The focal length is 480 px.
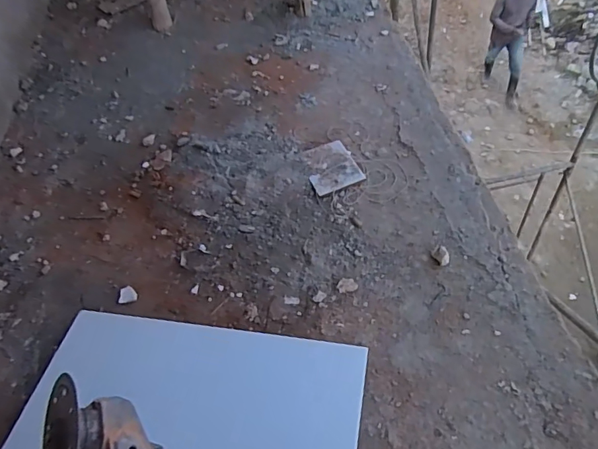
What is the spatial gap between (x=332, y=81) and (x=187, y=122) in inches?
15.09

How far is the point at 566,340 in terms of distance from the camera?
2.410 ft

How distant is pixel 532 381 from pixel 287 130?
73.3 centimetres

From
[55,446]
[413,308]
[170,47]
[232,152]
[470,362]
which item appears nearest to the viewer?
[55,446]

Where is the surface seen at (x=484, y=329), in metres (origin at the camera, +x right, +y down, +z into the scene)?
(0.306, 0.172, 0.760)

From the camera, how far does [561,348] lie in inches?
28.61

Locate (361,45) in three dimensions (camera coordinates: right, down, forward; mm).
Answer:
(180, -502, 1326)

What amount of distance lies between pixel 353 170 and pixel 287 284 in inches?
12.05

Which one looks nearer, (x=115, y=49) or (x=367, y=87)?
(x=367, y=87)

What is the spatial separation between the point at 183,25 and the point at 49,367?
108.5cm

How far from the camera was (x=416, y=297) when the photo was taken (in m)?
0.814

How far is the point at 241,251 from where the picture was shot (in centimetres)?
90.9

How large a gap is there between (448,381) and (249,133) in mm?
693

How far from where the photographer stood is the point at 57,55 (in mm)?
1456

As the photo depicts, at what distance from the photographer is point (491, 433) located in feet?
2.171

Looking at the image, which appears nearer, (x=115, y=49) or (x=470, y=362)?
(x=470, y=362)

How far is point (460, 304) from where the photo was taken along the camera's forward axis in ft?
2.610

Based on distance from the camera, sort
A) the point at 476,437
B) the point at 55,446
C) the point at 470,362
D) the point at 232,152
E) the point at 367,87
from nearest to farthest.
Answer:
the point at 55,446, the point at 476,437, the point at 470,362, the point at 232,152, the point at 367,87

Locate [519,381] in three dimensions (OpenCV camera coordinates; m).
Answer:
(0.336, 0.237, 0.701)

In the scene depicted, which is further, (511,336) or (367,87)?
(367,87)

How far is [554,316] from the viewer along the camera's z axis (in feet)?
2.506

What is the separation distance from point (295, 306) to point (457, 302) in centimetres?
28.0

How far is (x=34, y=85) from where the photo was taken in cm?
138.1
